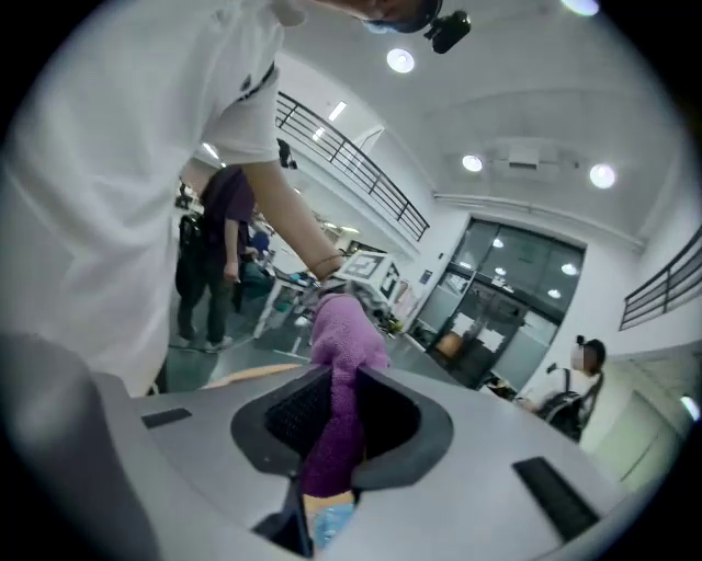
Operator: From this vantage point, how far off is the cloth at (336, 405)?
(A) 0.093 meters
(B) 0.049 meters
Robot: A
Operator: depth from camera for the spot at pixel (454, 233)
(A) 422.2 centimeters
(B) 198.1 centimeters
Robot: A
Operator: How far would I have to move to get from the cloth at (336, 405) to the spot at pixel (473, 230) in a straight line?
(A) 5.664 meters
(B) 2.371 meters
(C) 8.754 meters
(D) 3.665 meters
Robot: A
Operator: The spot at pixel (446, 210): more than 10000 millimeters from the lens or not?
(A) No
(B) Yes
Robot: A
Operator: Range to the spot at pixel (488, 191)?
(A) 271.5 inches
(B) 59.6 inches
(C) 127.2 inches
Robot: C
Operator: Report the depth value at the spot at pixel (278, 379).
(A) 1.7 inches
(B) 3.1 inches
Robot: B
